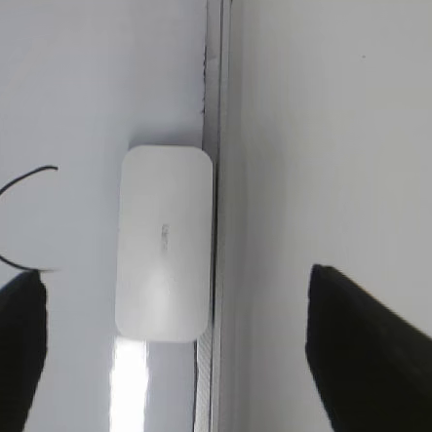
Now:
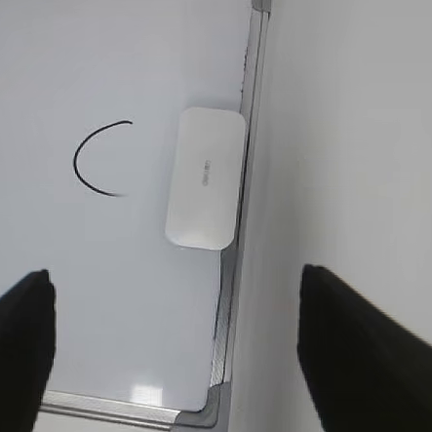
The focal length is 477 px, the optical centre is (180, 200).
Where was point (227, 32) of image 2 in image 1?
[177, 28]
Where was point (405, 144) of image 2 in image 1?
[419, 170]
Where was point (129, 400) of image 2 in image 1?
out of view
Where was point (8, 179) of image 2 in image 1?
out of view
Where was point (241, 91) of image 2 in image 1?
[202, 111]
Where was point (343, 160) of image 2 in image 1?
[342, 197]
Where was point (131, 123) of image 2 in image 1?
[56, 169]
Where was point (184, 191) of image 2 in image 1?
[137, 263]
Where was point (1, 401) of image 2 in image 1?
on the gripper
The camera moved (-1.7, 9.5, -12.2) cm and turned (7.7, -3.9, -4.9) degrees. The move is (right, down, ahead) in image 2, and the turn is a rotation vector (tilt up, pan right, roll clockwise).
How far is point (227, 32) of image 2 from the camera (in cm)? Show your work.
Match in image 1: (177, 28)
Lens distortion: small
Corrected for the turn = (177, 28) rotated by (-7.7, 3.9, 4.9) degrees = (221, 99)
Parallax in y = 99 - 32 = 67 px
Pixels from centre = 99 - 200 = -101 px
Depth = (focal length · move down - pixels from centre · move ahead) / parallax = (477 · 9.5 - (-101) · (-12.2)) / 67 = (4531.5 - 1232.2) / 67 = 3299.3 / 67 = 49.2 cm
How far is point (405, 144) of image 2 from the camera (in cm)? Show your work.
Match in image 1: (419, 170)
Lens distortion: small
Corrected for the turn = (419, 170) rotated by (-7.7, 3.9, 4.9) degrees = (461, 257)
Parallax in y = 257 - 144 = 113 px
Pixels from centre = 257 - 200 = 57 px
Depth = (focal length · move down - pixels from centre · move ahead) / parallax = (477 · 9.5 - 57 · (-12.2)) / 113 = (4531.5 - (-695.4)) / 113 = 5226.9 / 113 = 46.3 cm
